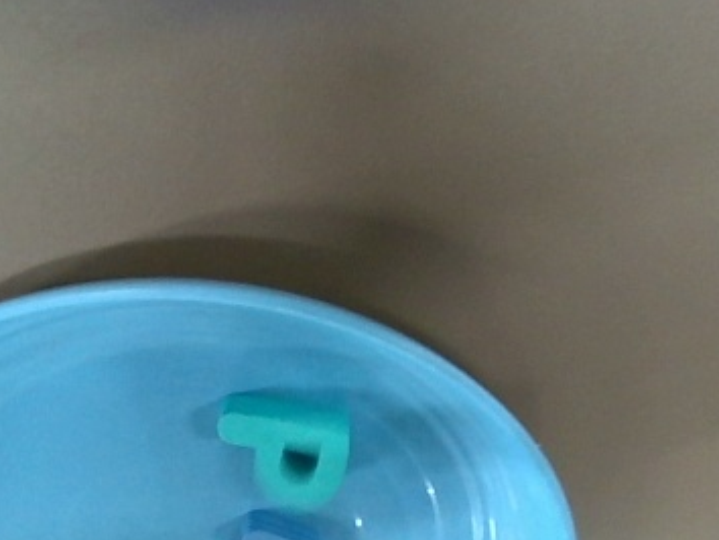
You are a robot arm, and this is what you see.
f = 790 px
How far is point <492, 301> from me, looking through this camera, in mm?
approx. 183 mm
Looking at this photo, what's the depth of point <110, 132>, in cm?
approx. 15.7 cm
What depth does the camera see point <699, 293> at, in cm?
approx. 18.8 cm
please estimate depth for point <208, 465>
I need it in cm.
approx. 19.0 cm
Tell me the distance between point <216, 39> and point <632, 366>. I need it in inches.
approx. 4.9 in
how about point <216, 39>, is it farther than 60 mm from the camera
yes
